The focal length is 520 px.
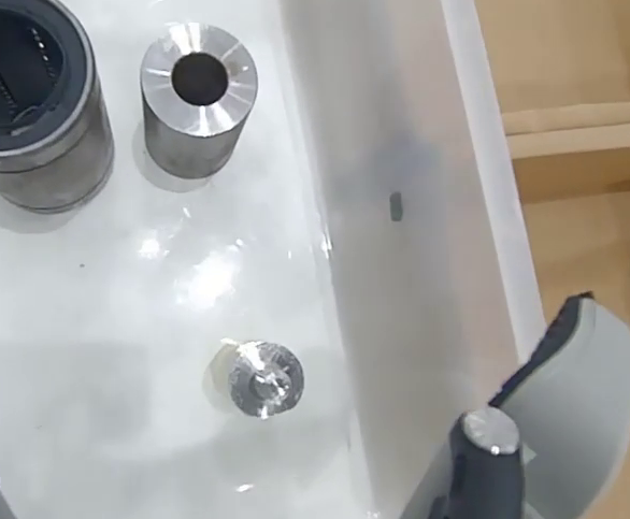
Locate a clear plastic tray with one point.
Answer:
[438,59]

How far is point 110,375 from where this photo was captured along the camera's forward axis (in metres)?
0.192

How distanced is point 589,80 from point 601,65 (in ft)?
0.038

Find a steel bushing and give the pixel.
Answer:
(195, 109)

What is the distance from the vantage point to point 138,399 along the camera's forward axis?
19.4 centimetres

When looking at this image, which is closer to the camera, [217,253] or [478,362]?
[478,362]

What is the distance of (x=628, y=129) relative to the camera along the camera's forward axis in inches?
7.39

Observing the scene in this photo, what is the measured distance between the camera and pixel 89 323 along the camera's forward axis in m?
0.192

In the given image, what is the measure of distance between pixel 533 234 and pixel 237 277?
0.140 metres

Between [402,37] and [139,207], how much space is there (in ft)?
0.381

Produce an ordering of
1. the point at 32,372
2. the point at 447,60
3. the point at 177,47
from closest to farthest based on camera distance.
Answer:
the point at 447,60 < the point at 177,47 < the point at 32,372

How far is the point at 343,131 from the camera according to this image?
20.8 cm

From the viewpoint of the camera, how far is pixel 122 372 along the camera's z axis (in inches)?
7.61

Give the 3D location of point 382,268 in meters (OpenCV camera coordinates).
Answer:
(0.023, 0.003, 0.192)

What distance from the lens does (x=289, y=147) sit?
0.224m

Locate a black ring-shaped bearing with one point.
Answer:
[4, 90]

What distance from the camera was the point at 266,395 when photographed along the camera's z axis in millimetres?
162

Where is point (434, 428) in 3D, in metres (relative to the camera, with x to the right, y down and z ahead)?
(0.039, 0.056, 0.173)

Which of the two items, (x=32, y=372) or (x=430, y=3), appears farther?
(x=32, y=372)

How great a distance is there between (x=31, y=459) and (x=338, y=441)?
122mm
